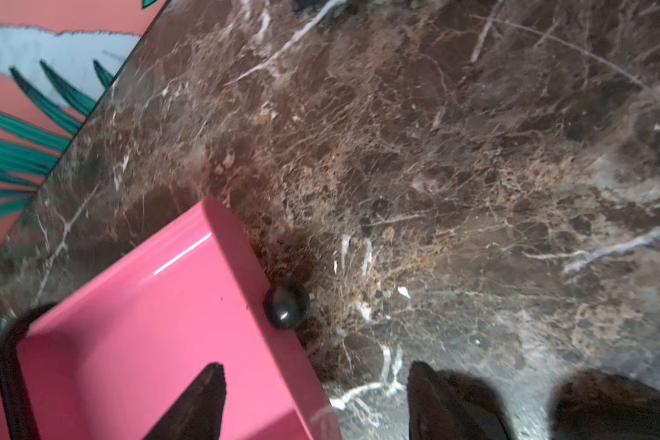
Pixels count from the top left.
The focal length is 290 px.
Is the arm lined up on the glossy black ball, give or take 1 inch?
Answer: No
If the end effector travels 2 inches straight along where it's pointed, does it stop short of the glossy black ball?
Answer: Yes
